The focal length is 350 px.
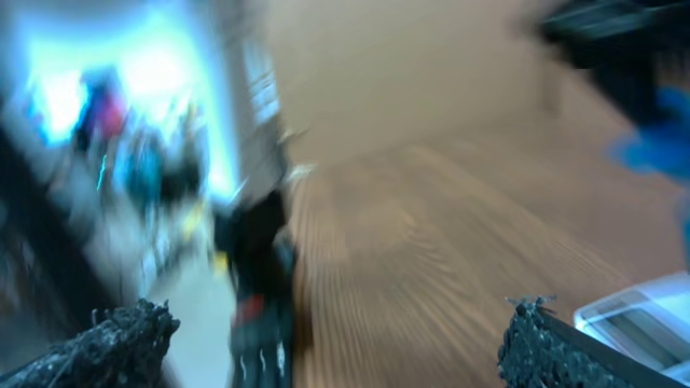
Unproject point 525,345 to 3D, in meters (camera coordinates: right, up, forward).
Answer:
(0.046, -0.039, 0.088)

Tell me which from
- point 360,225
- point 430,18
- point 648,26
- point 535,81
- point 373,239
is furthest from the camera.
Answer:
point 535,81

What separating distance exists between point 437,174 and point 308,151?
15.36 inches

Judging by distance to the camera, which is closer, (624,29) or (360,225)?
(624,29)

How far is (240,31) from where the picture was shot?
305 mm

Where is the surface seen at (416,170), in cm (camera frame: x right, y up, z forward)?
(16.8, 4.9, 78.6)

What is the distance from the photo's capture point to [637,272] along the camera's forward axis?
0.37 m

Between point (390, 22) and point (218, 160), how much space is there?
2.284 feet

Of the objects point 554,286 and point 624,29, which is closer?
point 624,29

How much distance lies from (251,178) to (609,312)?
1.161 feet

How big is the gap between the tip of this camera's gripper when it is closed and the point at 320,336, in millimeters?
312

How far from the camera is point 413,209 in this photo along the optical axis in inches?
24.14

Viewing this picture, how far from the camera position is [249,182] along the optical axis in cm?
35.7

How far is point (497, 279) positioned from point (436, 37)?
0.70 meters

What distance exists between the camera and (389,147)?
100.5cm

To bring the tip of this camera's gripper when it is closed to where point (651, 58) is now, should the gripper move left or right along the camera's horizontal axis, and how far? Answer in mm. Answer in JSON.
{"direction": "right", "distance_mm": 140}

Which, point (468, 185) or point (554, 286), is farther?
point (468, 185)

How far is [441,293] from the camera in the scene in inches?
15.80

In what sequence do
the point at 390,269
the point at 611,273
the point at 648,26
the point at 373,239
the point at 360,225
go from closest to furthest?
the point at 648,26 < the point at 611,273 < the point at 390,269 < the point at 373,239 < the point at 360,225

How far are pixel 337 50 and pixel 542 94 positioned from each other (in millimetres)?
577

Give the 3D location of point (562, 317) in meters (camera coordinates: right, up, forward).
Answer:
(0.213, -0.121, 0.335)

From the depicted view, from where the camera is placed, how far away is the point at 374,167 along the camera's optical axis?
2.836ft

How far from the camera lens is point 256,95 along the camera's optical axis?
13.20 inches

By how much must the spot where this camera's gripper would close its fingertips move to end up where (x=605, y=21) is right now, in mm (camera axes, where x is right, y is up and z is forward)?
(116, 110, 58)

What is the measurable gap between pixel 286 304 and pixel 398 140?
2.283 feet

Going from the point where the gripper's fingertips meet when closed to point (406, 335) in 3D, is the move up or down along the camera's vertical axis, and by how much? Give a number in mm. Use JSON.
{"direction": "down", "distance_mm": 112}

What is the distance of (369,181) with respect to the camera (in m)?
0.79
